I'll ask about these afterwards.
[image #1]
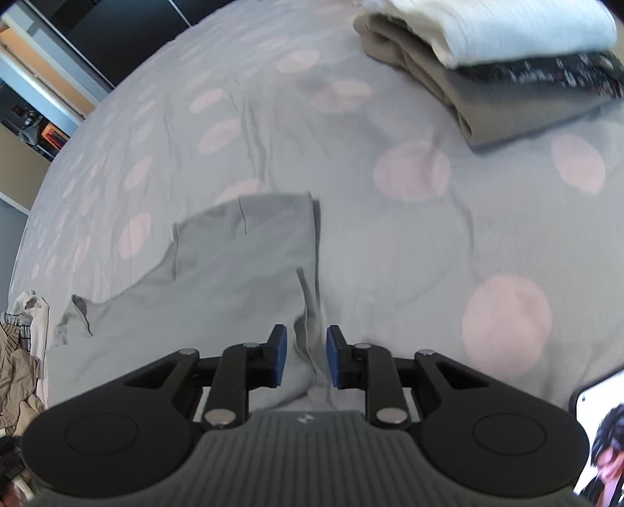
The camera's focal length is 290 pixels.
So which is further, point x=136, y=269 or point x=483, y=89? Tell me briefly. Point x=136, y=269 is deeper.
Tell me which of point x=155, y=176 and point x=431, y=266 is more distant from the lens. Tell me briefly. Point x=155, y=176, I'd say.
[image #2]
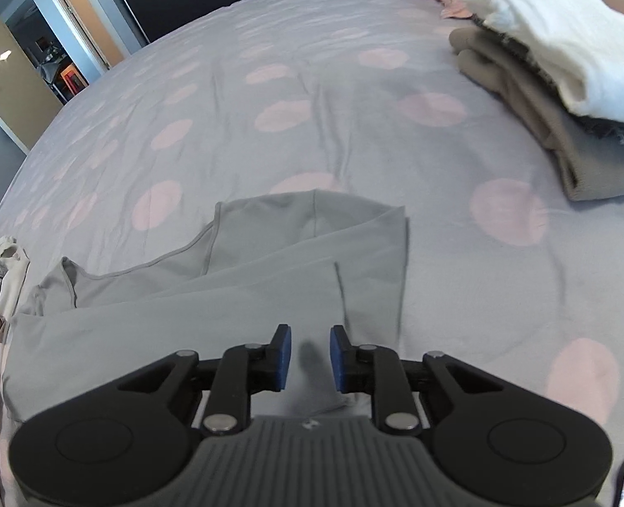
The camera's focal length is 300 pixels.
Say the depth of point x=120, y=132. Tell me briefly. Maybe 49 cm.
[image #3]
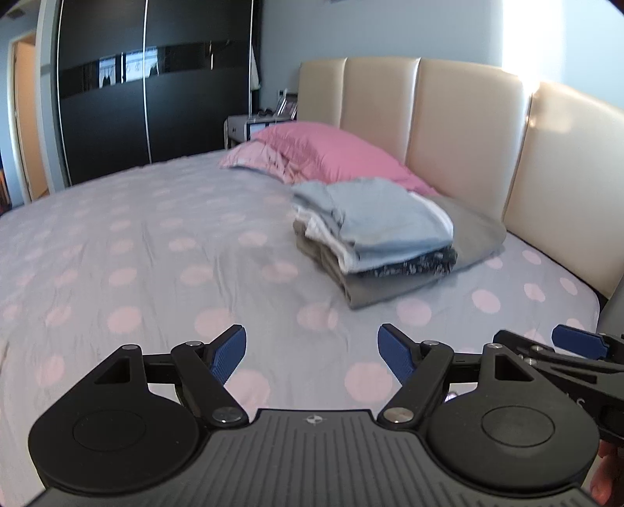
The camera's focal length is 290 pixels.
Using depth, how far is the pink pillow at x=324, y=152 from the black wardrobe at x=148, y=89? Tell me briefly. Around 190 cm.
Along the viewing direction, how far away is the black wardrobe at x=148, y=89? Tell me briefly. Estimated at 177 cm.
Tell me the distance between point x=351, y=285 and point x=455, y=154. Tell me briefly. I get 76 cm.
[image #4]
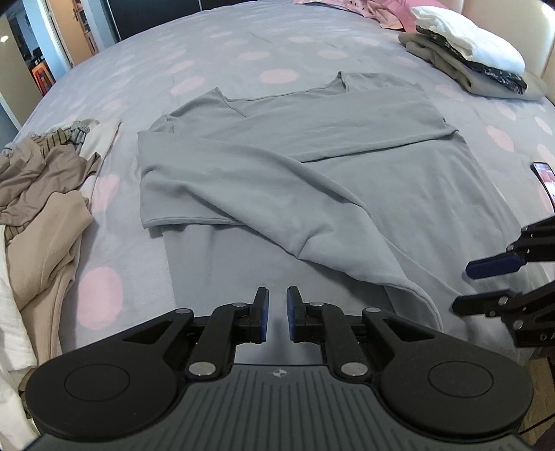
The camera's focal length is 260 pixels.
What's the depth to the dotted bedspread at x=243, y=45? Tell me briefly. That's 55 cm.
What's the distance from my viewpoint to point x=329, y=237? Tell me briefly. Depth: 22 cm.
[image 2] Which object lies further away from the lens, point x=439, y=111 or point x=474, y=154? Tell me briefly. It would be point x=439, y=111.
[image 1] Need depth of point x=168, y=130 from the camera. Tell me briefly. It's about 46 cm away.
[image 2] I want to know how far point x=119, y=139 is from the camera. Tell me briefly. Close to 48 cm.
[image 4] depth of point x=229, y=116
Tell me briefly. Somewhere near 35 cm.
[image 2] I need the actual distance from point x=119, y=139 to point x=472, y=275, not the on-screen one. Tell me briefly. The distance is about 60 cm.
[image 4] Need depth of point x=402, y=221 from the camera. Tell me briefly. 24 cm from the camera.
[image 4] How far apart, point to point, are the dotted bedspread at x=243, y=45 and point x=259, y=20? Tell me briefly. approx 35 cm
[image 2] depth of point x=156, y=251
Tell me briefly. Point x=156, y=251 sits about 29 cm away.
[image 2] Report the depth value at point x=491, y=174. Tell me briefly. Depth: 24 cm.
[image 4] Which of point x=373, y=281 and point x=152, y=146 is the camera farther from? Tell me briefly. It's point x=152, y=146.
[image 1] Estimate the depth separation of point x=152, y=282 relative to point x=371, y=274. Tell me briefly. 9 cm behind.
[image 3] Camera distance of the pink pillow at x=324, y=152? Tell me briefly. About 93 cm.
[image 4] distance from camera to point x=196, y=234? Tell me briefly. It's roughly 24 cm from the lens.
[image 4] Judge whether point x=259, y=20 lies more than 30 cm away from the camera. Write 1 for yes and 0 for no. 1
